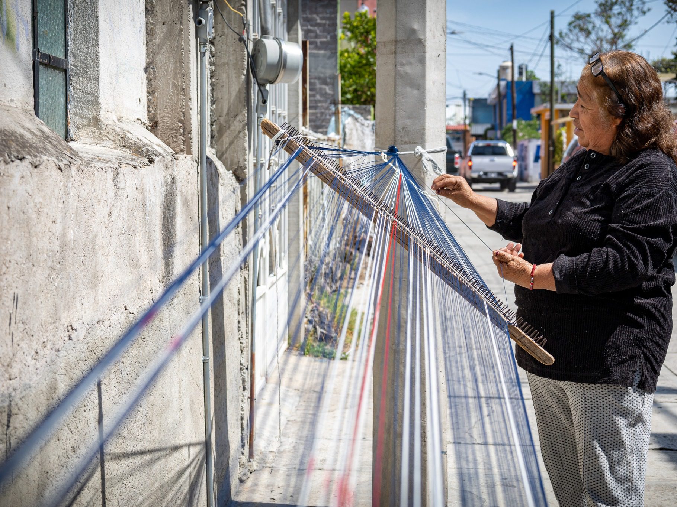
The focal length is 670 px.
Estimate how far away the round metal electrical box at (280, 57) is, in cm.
297.7
